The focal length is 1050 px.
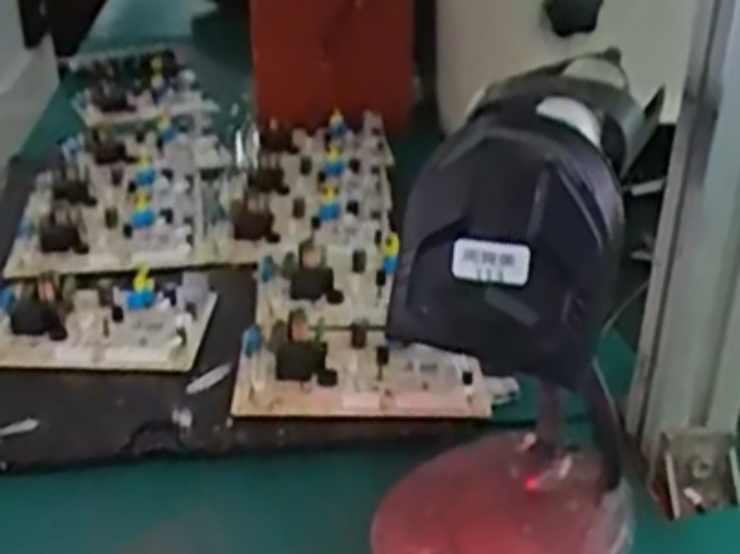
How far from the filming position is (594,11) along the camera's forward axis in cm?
68.8

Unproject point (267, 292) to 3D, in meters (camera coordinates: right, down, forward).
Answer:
(-0.068, 0.010, 0.695)

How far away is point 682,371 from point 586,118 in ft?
0.495

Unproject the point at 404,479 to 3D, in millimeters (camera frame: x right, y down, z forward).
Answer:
(17, 99, 511)

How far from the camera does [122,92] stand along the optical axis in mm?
1123

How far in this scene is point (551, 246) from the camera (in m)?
0.343

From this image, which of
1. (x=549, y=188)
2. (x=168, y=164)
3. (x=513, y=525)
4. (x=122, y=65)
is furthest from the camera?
(x=122, y=65)

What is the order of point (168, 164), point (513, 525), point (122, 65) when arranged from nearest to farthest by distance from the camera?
point (513, 525)
point (168, 164)
point (122, 65)

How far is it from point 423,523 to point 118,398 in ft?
0.649

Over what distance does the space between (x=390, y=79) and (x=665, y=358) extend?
1.992 feet

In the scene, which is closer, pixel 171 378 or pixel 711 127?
pixel 711 127

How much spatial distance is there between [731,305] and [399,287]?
0.202 metres

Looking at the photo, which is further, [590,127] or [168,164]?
[168,164]

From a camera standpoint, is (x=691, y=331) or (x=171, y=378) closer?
(x=691, y=331)

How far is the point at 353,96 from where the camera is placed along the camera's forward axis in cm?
102.6

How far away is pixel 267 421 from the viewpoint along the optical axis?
555mm

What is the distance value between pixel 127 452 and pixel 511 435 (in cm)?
19.6

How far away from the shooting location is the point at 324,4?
38.32 inches

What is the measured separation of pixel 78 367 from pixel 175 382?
0.195ft

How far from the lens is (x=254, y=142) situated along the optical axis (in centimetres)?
97.5

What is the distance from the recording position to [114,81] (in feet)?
3.687

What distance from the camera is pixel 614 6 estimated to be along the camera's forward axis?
68.7 centimetres

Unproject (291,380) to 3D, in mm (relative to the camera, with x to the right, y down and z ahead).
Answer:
(-44, 58, 585)
